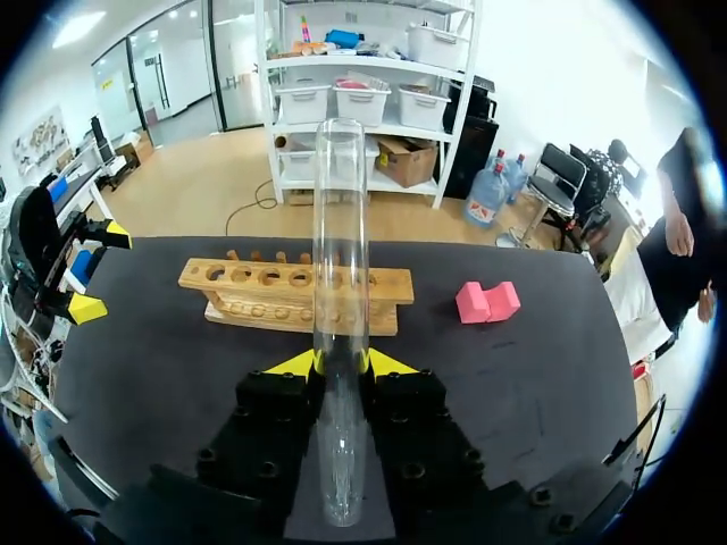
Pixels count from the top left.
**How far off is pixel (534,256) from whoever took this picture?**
14.7 inches

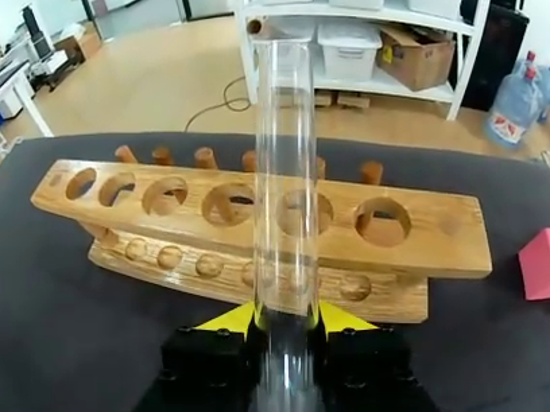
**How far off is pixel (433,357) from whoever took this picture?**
5.3 inches

